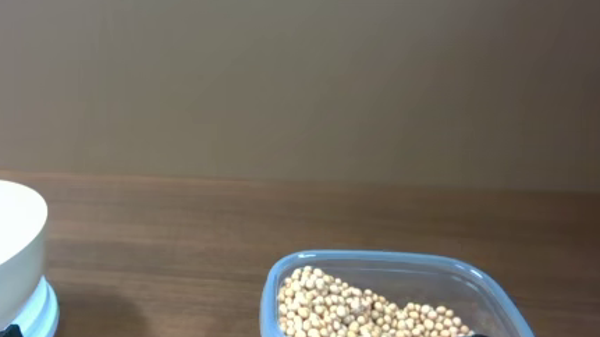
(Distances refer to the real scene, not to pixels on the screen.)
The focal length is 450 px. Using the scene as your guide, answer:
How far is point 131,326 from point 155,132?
31.5 centimetres

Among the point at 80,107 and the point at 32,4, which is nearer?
the point at 32,4

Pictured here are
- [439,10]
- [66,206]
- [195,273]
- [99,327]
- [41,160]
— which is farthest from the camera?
[41,160]

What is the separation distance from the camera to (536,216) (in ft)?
1.930

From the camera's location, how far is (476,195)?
634 mm

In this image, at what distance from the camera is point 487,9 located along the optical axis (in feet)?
1.839

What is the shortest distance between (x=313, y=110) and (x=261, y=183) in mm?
122

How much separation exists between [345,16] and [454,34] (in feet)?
0.432

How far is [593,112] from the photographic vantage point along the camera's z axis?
61.9cm

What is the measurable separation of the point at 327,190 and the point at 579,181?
0.343m

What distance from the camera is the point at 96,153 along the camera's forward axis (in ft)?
2.003

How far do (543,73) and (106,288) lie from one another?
561mm

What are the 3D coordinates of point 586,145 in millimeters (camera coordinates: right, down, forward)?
(371, -29, 638)

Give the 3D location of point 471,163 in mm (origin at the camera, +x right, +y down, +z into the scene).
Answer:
(228, -5, 641)

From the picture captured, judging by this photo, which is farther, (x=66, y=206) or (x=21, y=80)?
(x=21, y=80)

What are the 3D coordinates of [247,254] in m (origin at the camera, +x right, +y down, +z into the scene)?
(-0.056, 0.089, 0.462)

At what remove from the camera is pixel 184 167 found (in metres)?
0.625

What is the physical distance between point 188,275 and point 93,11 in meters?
0.350

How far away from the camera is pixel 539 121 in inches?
24.46

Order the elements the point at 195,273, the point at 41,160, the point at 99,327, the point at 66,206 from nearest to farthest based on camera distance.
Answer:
the point at 99,327 < the point at 195,273 < the point at 66,206 < the point at 41,160

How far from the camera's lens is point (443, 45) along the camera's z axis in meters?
0.575

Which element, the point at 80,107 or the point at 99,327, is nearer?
the point at 99,327

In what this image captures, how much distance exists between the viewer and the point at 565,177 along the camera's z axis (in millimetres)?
656
